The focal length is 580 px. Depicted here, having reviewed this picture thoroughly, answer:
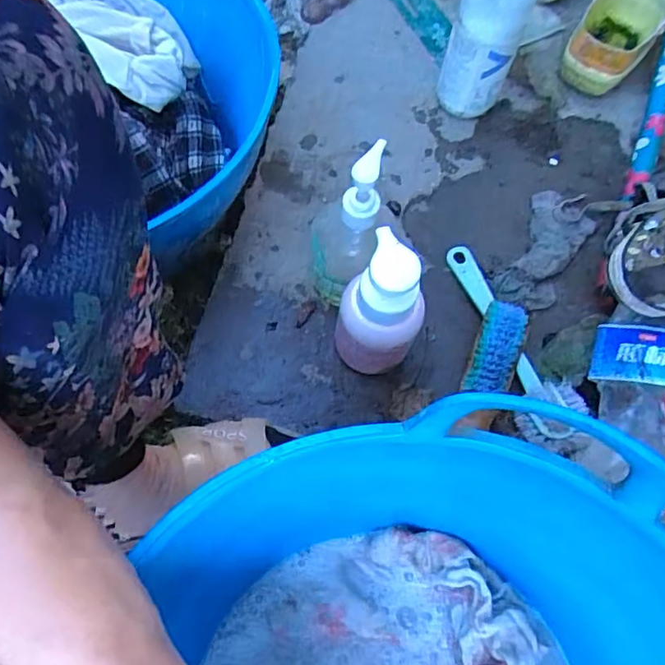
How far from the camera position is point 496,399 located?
11.59 inches

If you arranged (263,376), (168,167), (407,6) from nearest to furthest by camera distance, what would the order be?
(263,376) → (168,167) → (407,6)

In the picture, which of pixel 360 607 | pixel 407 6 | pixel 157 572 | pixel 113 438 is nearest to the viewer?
pixel 157 572

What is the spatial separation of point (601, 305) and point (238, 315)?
1.141 feet

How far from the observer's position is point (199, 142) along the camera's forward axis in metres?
0.619

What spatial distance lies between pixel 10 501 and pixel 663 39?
0.756 meters

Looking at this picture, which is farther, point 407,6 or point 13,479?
point 407,6

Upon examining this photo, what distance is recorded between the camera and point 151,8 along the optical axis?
2.098 ft

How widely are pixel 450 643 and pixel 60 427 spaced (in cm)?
31.4

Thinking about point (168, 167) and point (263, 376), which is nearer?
point (263, 376)

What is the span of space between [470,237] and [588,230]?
123mm

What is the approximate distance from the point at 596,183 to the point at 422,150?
187mm

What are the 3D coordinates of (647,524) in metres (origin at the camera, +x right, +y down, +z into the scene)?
(0.174, 0.107, 0.327)

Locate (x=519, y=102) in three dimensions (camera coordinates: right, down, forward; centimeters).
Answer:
(20.9, -25.8, 67.5)

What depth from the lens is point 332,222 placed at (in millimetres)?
492

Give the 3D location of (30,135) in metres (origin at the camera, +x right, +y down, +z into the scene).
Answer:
(-0.104, -0.067, 0.195)

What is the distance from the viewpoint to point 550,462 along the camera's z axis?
1.091ft

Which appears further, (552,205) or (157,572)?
(552,205)

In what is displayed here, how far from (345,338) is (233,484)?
0.197 meters

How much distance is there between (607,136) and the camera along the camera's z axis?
0.669 meters

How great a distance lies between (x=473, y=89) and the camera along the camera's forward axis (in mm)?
619

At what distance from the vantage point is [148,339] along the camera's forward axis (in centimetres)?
33.8

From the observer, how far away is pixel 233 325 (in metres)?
0.556
